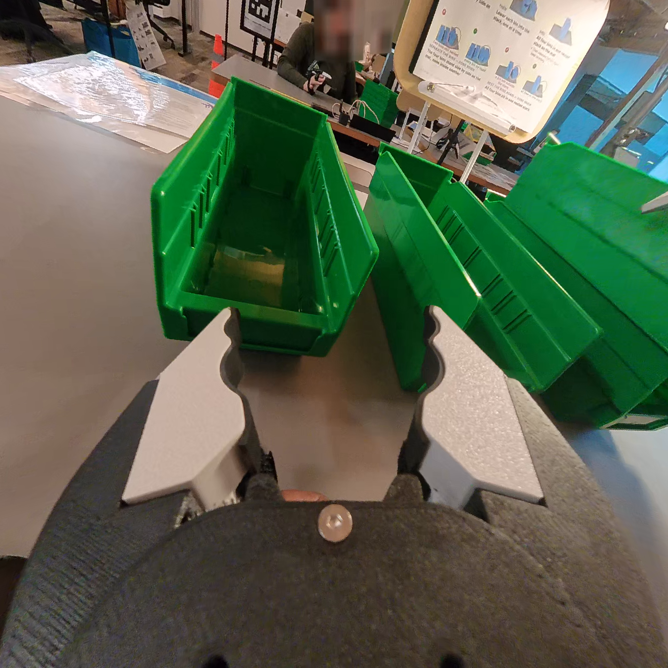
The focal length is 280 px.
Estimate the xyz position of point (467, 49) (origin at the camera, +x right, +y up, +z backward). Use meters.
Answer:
(0.231, 0.495, -0.487)

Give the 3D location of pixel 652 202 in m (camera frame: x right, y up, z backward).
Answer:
(0.250, 0.103, -0.220)

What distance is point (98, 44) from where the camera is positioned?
2.73m

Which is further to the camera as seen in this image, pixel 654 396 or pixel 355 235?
pixel 654 396

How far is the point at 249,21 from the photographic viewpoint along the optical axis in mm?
2046

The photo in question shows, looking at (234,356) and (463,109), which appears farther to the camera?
(463,109)

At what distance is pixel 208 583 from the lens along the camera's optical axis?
1.71 inches

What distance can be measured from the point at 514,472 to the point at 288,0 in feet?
22.94

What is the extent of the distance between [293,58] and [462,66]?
5.808ft

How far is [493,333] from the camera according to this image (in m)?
0.25

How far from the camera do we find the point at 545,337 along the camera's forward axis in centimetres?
21.0

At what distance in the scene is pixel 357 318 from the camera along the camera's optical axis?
10.53 inches

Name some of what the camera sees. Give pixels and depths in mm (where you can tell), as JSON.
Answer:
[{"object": "grey desk", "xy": [72, 325], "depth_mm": 172}, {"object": "person", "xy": [314, 61]}]

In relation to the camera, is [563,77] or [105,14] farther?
[105,14]

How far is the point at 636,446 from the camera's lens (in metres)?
0.29

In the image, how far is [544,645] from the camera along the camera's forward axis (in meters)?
0.04

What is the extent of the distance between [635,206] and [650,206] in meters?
0.02

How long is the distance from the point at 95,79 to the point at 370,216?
18.34 inches
